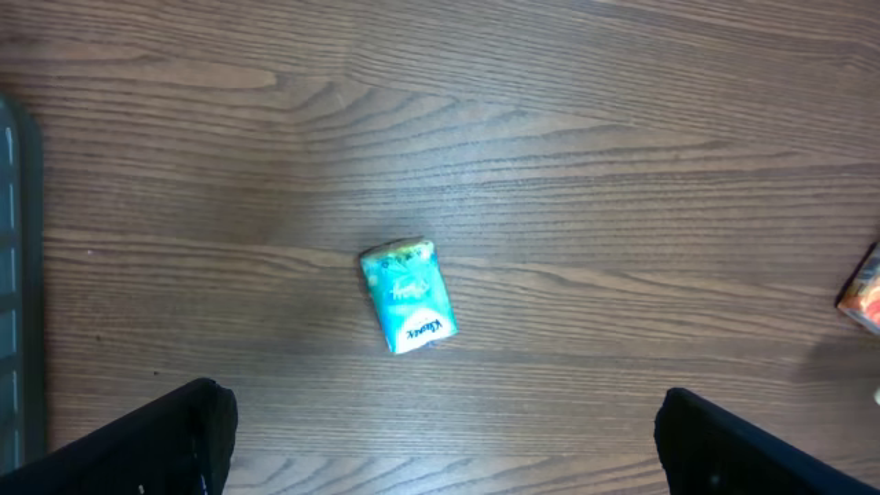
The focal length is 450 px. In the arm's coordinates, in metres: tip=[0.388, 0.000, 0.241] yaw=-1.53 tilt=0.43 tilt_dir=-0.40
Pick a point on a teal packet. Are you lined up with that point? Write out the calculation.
Teal packet: pixel (399, 266)
Going straight down, the gripper lands at: (381, 275)
Error right in the image ≈ 0.011 m
Error up in the image ≈ 0.007 m
Image right, in the arm's axes = (cos(yaw), sin(yaw)) = (cos(-1.53), sin(-1.53)) = (0.041, -0.999)
Image up, in the arm's axes = (-sin(yaw), cos(yaw)) = (0.999, 0.041)
Move = error right * image right + error up * image up = 0.011 * (0.041, -0.999) + 0.007 * (0.999, 0.041) = (0.007, -0.011) m
Goal = tip + move = (0.388, 0.000) + (0.007, -0.011) = (0.395, -0.011) m
Length of the move = sqrt(0.007^2 + (-0.011)^2) = 0.013 m
Lined up (within 0.02 m)? 0.013 < 0.02, so yes
